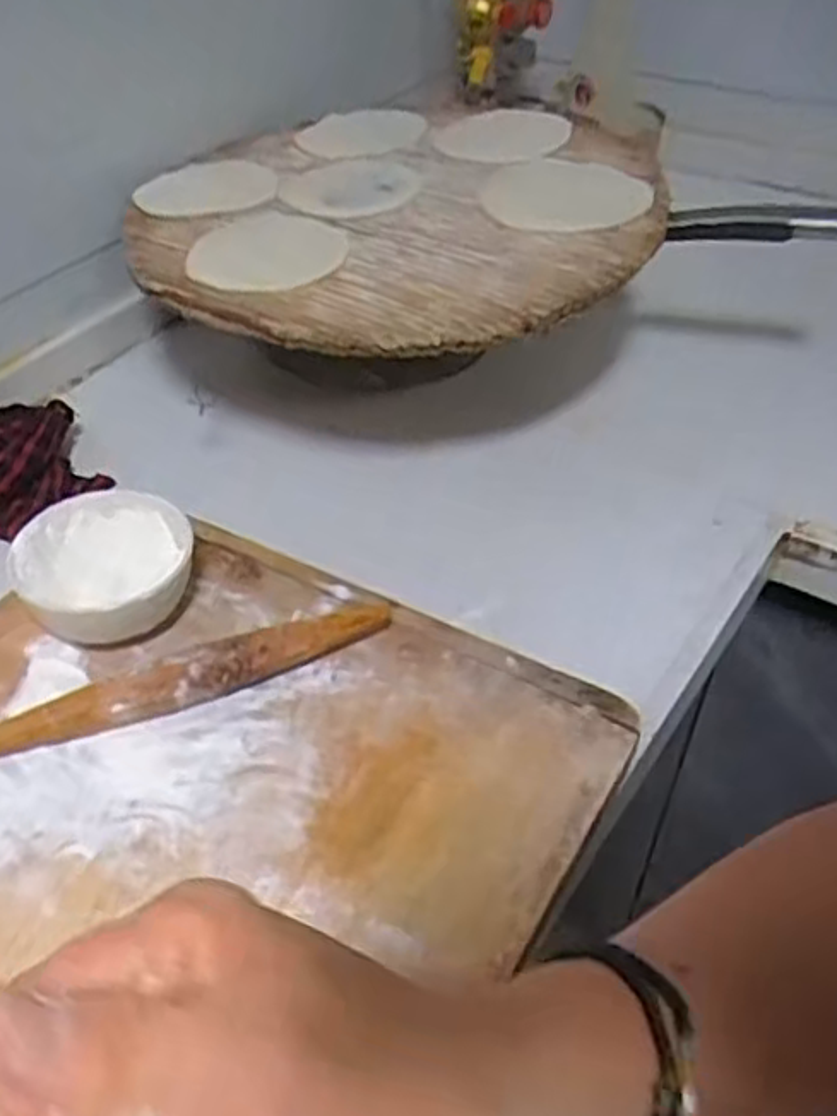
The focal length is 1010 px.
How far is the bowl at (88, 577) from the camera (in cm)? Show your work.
Edge pixels: (6, 567), (192, 567)
Actual size ~ 11.7 cm
Apparent size = 192 - 6 = 186 px
Depth = focal length * actual size / apparent size = 1010 * 11.7 / 186 = 63.5 cm
